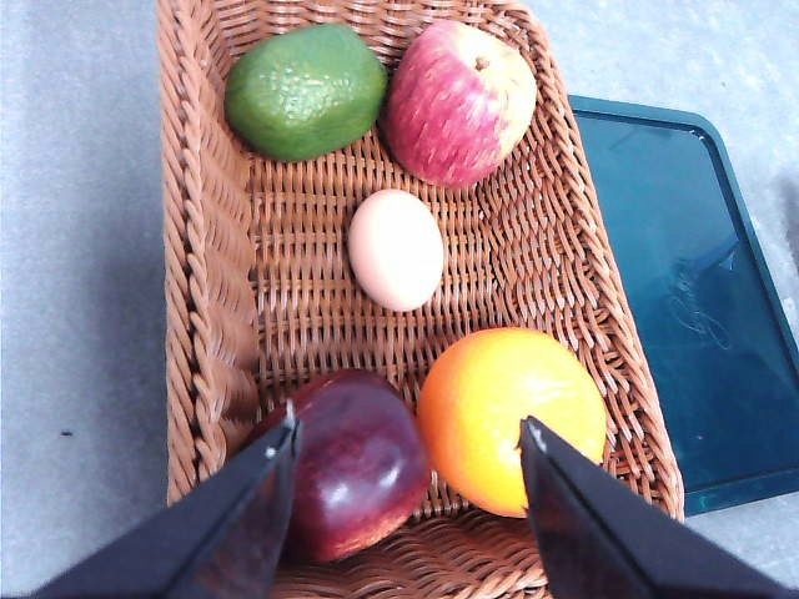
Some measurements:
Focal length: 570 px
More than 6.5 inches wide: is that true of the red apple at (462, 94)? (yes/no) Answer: No.
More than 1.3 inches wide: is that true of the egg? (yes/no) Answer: Yes.
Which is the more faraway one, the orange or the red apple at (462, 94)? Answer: The red apple.
